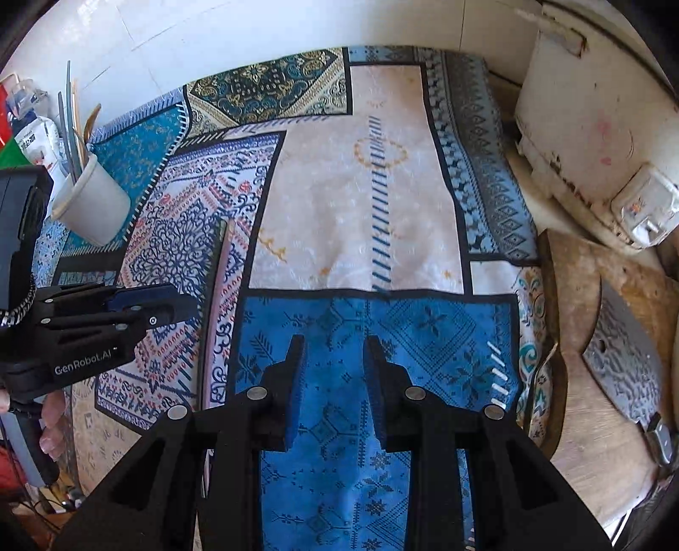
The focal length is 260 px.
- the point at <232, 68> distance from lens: 10.1 in
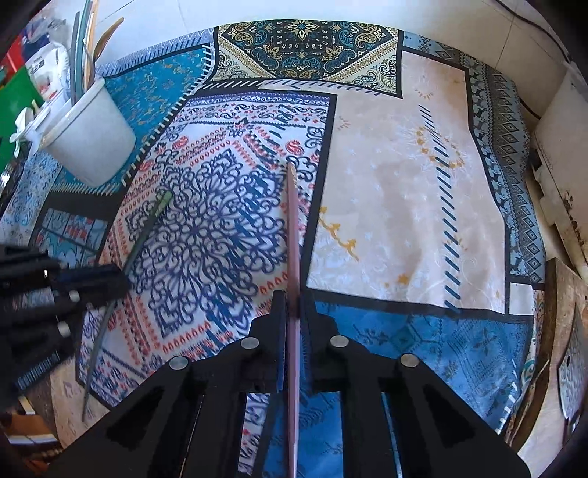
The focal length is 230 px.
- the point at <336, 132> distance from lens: 6.8 in
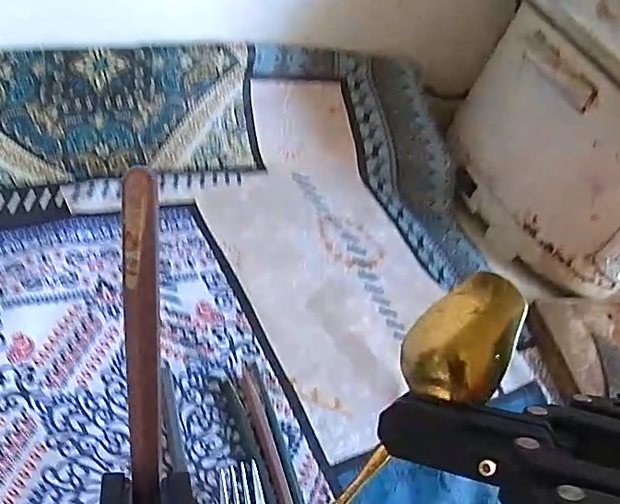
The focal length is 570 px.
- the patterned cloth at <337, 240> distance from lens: 16.2 in
